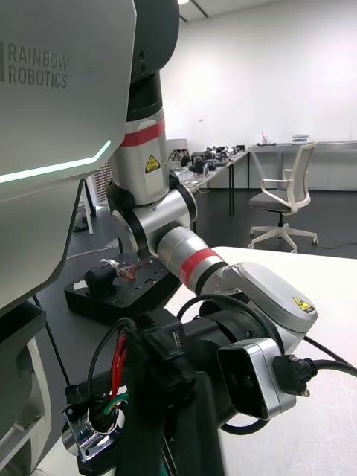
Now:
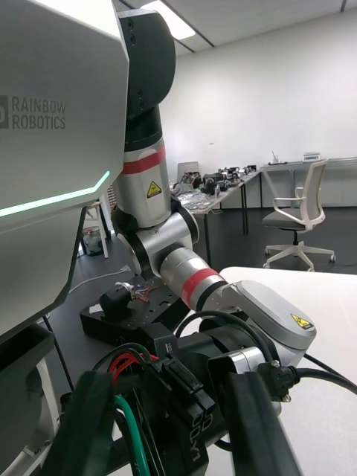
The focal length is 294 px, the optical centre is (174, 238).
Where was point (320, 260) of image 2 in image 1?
[303, 242]
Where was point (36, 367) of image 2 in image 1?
[27, 346]
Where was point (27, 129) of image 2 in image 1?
[25, 85]
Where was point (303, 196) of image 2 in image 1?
[291, 178]
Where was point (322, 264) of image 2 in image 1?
[305, 246]
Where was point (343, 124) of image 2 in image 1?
[334, 107]
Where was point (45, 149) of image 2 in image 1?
[44, 110]
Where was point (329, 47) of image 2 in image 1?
[325, 24]
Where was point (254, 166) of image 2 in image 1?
[243, 147]
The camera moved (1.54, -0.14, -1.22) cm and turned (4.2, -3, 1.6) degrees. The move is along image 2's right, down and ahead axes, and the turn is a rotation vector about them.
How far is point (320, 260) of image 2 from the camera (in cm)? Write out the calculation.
Same point in image 1: (303, 242)
Lens distortion: small
Corrected for the turn = (303, 242) rotated by (-4.2, 3, -1.6) degrees = (323, 260)
Disparity in x = 323 - 320 = 3 px, too small to triangulate
Depth by eye ≈ 281.6 cm
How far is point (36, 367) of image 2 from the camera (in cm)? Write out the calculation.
Same point in image 1: (27, 346)
Lens distortion: small
Corrected for the turn = (27, 346) rotated by (-4.2, 3, -1.6) degrees = (45, 372)
Disparity in x = 45 - 36 = 9 px, too small to triangulate
Depth by eye ≈ 36.0 cm
